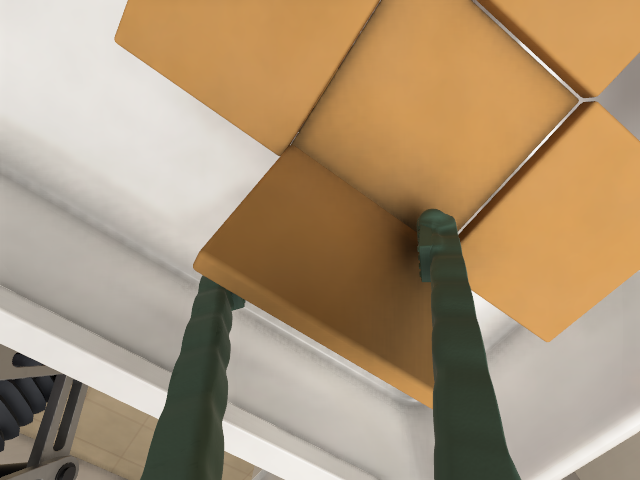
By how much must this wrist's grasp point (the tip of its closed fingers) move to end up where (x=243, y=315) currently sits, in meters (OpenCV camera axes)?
(-0.088, 0.079, 0.161)

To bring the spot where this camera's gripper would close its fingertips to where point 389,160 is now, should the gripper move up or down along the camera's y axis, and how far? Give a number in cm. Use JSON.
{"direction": "up", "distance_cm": 4.7}

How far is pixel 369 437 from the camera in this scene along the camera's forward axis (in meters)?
0.30

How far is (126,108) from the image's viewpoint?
0.27 metres

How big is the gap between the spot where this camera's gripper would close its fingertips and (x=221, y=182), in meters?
0.16

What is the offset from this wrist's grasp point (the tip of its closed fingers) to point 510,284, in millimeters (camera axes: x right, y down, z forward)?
(109, 23, 10)

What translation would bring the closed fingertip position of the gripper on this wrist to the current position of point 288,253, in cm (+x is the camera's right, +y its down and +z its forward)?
(-1.6, 0.2, -6.2)

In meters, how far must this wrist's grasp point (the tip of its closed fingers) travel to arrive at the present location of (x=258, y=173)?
0.14

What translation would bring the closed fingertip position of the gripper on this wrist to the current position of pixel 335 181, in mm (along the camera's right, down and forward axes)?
(4, -35, -9)

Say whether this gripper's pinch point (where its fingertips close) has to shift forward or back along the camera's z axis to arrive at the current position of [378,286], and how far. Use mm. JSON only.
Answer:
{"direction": "back", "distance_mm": 45}

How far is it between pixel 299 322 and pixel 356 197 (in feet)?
0.28

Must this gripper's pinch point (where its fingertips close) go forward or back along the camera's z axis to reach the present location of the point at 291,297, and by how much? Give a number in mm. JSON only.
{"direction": "back", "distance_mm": 73}

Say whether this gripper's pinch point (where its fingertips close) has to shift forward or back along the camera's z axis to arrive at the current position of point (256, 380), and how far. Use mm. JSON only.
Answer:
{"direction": "forward", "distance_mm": 103}

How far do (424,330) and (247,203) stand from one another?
88 millimetres

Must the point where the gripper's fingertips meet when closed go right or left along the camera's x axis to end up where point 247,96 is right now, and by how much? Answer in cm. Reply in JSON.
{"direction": "left", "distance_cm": 4.1}

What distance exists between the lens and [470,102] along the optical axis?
0.516 ft

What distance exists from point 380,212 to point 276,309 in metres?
0.09

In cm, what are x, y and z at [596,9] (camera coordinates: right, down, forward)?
(12.0, -10.0, 13.3)

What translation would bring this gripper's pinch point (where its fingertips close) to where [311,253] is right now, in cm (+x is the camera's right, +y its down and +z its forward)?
(-0.8, 0.2, -5.5)

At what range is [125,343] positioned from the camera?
23.2cm
